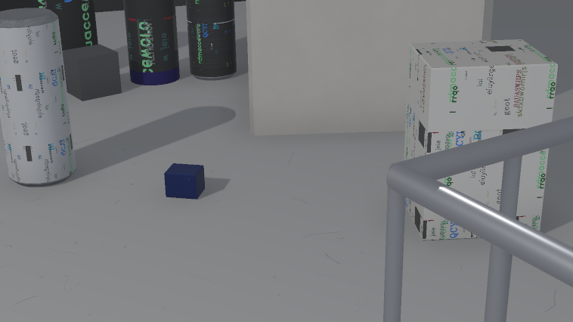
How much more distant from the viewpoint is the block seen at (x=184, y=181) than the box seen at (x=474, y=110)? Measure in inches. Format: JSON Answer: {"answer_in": 3.8}
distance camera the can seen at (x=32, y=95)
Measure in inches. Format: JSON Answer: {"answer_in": 24.6}
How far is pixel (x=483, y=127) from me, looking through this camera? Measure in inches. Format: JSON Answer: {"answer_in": 21.0}
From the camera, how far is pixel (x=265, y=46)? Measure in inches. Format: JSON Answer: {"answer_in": 28.6}
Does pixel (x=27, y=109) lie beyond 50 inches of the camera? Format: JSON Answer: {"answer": false}
